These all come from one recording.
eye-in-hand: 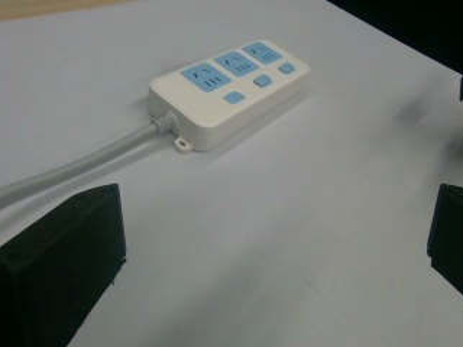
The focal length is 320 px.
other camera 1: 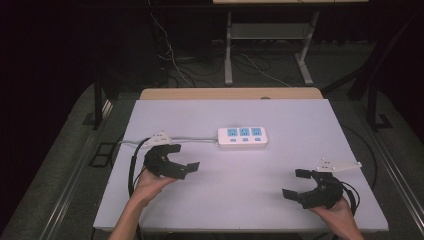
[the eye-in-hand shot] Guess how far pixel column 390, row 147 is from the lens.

I'd estimate 31.7 cm.

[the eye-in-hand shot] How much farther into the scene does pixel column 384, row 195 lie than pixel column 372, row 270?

5.0 cm more distance.

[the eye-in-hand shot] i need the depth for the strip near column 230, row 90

Depth: 27.2 cm.

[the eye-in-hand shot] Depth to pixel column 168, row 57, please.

About 33.7 cm from the camera.

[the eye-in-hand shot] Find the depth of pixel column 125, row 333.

About 16.8 cm.

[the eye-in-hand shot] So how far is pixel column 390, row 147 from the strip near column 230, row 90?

My estimate is 17.7 cm.

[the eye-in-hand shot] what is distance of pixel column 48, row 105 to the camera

I'd say 26.0 cm.

